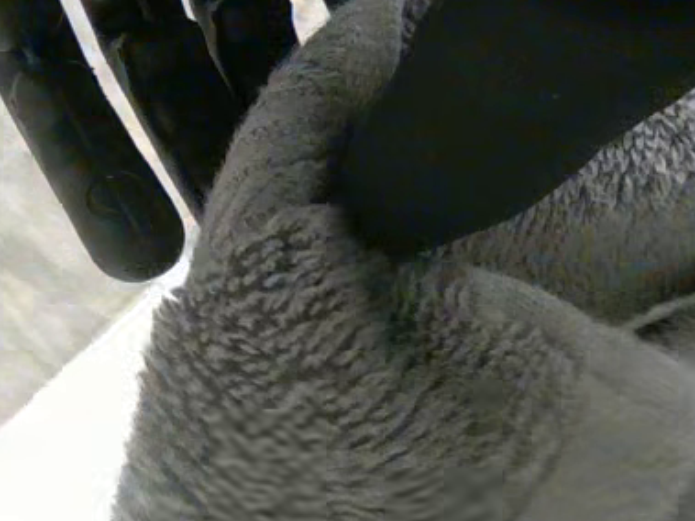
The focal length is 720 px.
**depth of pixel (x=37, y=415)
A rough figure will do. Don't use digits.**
fifty-six centimetres

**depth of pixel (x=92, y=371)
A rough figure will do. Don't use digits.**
fifty-seven centimetres

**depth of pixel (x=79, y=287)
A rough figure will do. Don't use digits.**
sixty-one centimetres

